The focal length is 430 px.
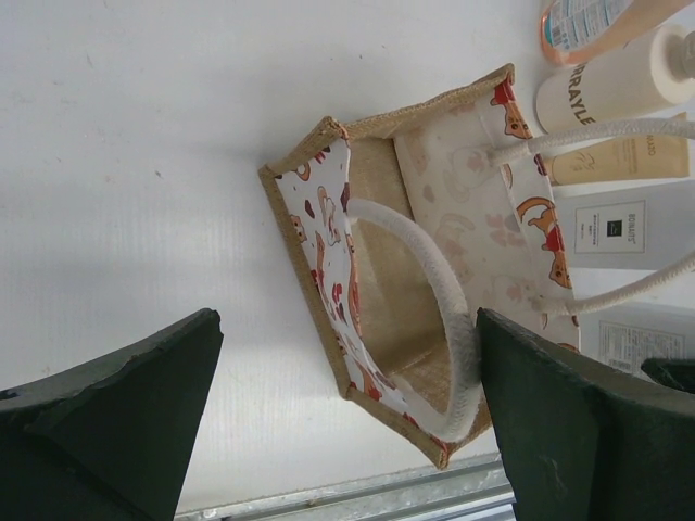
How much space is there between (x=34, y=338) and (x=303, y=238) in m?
0.210

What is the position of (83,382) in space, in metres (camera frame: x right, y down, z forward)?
(-0.052, 0.023, 0.082)

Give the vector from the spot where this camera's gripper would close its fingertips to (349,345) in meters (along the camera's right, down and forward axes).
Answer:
(0.001, 0.041, 0.164)

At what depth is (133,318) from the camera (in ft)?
1.063

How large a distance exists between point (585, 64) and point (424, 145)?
21.0cm

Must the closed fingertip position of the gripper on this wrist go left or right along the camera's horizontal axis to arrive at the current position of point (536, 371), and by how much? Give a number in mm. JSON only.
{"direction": "right", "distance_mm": 44}

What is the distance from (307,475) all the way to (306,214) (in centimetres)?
23.5

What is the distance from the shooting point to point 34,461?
6.3 centimetres

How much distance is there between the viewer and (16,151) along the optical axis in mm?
293

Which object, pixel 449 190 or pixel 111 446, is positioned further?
pixel 449 190

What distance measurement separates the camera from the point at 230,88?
34.6cm

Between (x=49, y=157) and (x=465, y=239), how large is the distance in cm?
32.3

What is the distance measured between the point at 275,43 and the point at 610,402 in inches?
14.65

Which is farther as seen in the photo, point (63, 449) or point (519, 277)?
point (519, 277)

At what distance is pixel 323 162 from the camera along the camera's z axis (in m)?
0.268

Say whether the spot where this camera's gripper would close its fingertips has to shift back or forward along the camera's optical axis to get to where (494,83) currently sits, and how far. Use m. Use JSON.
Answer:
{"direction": "forward", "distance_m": 0.114}

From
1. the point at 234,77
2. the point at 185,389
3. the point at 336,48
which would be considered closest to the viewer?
the point at 185,389

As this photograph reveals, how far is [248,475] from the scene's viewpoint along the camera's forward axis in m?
0.362

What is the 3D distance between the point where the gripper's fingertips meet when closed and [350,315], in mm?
109

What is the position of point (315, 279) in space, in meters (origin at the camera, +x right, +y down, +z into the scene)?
(-0.028, 0.013, 0.366)

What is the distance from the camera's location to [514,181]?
0.300 m

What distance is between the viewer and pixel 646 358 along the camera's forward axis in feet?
1.222

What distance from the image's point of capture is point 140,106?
0.321 m

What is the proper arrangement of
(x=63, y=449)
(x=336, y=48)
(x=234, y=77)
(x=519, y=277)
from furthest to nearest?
1. (x=336, y=48)
2. (x=234, y=77)
3. (x=519, y=277)
4. (x=63, y=449)

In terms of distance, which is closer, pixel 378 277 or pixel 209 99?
pixel 209 99

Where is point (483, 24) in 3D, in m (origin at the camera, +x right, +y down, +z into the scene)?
(0.142, -0.252, 0.441)

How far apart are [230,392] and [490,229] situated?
249 mm
